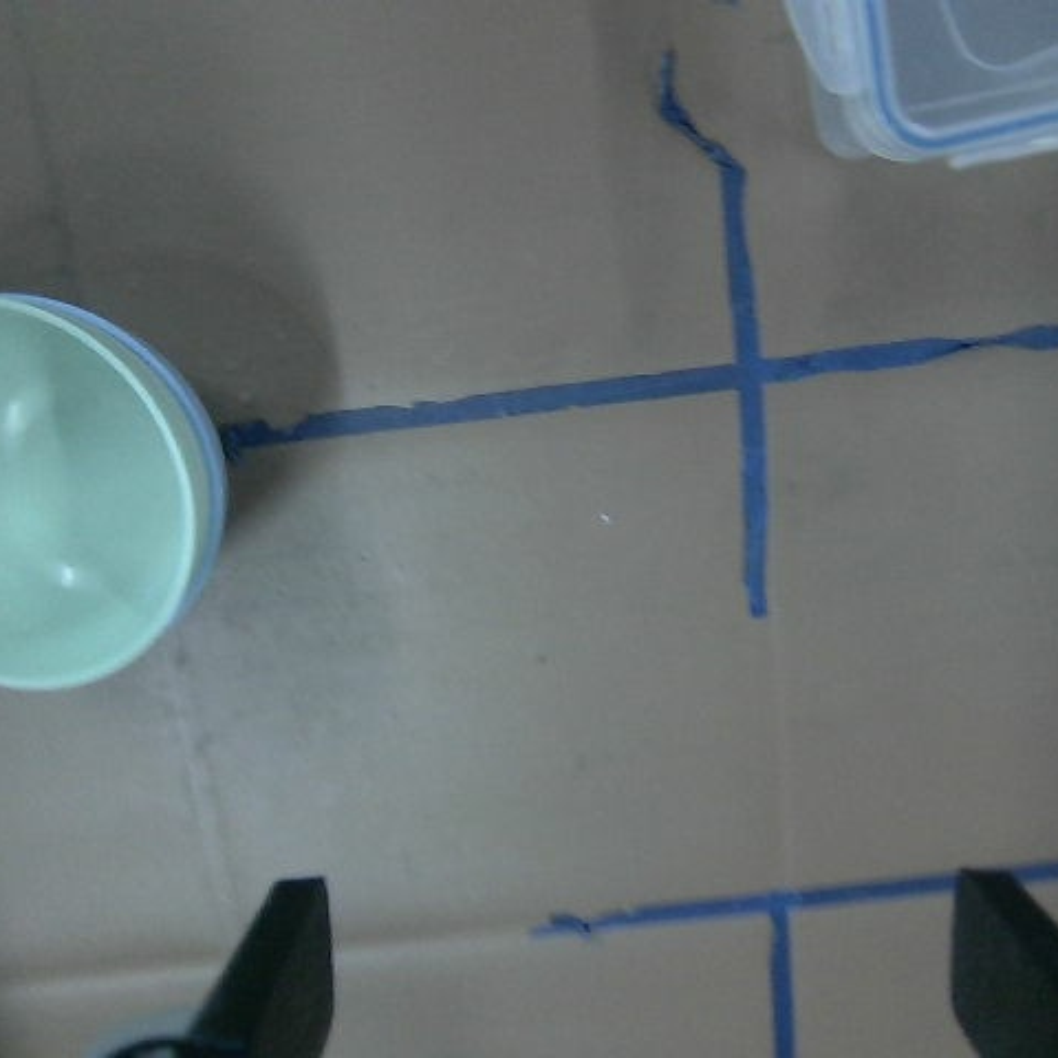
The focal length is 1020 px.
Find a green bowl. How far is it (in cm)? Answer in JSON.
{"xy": [38, 486], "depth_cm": 40.1}
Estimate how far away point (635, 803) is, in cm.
44.6
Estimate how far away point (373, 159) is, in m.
0.378
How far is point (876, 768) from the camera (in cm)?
44.2
